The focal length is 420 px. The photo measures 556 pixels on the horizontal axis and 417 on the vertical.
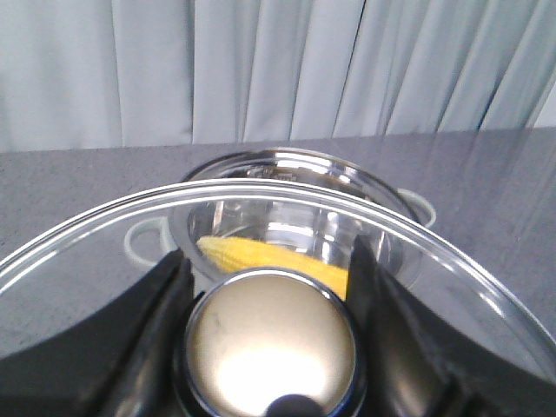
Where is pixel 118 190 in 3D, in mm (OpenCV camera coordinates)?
(-232, 2, 619)

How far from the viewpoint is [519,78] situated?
942 millimetres

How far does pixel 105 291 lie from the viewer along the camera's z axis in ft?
1.416

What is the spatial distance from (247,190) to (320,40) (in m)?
0.595

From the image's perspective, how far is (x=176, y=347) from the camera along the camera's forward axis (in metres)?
0.095

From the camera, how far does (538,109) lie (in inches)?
40.29

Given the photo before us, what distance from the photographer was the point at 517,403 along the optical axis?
62 mm

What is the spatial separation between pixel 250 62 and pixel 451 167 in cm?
42.7

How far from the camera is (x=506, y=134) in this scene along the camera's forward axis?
0.995 metres

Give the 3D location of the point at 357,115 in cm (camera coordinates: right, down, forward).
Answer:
(15.8, -14.8, 85.9)

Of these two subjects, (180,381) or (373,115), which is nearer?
(180,381)

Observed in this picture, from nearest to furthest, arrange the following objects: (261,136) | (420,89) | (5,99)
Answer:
(5,99) < (261,136) < (420,89)

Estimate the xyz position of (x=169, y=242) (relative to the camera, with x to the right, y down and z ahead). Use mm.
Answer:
(-111, 55, 436)

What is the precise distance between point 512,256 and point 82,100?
0.670 m

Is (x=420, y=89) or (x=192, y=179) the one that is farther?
(x=420, y=89)

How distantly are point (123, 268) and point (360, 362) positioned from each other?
0.403 metres

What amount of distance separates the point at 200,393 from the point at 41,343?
1.22 inches

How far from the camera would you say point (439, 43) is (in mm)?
817

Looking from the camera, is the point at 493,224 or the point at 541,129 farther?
the point at 541,129

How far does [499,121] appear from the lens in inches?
39.48

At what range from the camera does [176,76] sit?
26.87 inches

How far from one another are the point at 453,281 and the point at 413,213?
23.2cm

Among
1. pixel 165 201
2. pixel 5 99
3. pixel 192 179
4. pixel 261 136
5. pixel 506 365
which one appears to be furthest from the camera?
pixel 261 136
